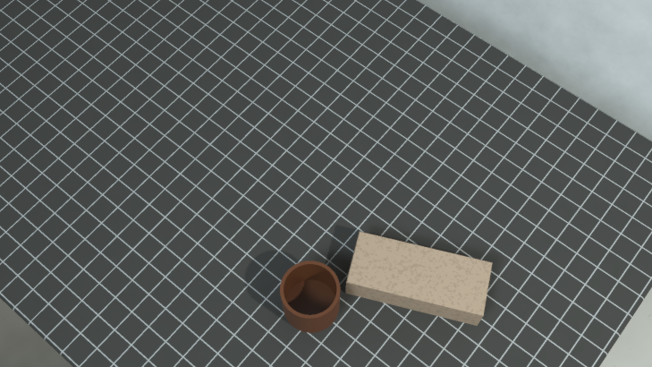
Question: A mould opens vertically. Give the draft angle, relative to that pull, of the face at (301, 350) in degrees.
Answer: around 90 degrees

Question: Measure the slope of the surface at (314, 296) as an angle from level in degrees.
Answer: around 0 degrees

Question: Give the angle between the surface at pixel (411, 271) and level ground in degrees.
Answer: around 0 degrees

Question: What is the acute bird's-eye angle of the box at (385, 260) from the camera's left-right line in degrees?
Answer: around 14 degrees

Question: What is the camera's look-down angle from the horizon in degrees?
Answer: around 63 degrees

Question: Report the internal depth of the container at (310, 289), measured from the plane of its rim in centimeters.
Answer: around 4.2 centimeters

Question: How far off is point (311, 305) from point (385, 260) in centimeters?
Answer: around 8.2 centimeters

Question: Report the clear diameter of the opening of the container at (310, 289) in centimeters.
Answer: around 4.8 centimeters

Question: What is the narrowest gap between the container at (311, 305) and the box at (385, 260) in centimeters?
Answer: around 0.8 centimeters

